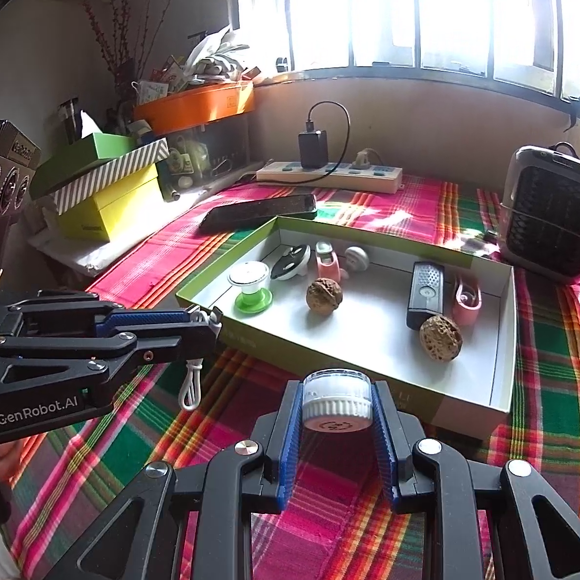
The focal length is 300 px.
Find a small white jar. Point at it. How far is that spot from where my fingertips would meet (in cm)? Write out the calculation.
Where the fingertips would meet: pixel (336, 397), depth ≈ 12.9 cm
Small white jar: pixel (336, 400), depth ≈ 10.3 cm
Ahead = object depth − fingertip depth = 10.3 − 12.9 = -2.6 cm
Right of the fingertips ≈ 0.0 cm
Down from the fingertips ≈ -0.6 cm
Distance = √(ahead² + right² + down²) = √((-2.6)² + 0.0² + (-0.6)²) = 2.7 cm
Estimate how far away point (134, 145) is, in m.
0.428
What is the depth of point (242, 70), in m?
0.449
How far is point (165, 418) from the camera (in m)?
0.176
